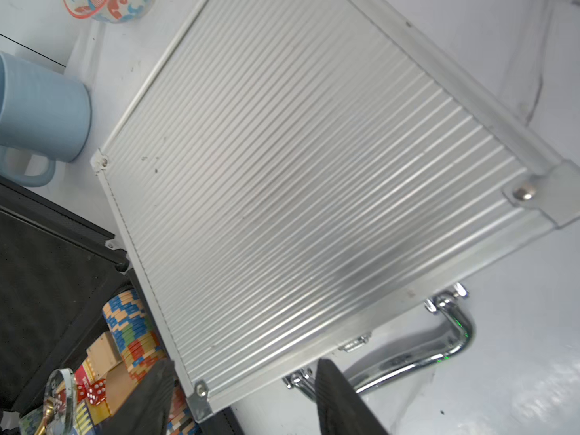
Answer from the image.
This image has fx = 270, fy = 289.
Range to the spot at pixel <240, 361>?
15.0 cm
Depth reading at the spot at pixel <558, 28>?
16.3 cm
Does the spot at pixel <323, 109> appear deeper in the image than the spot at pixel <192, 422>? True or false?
false
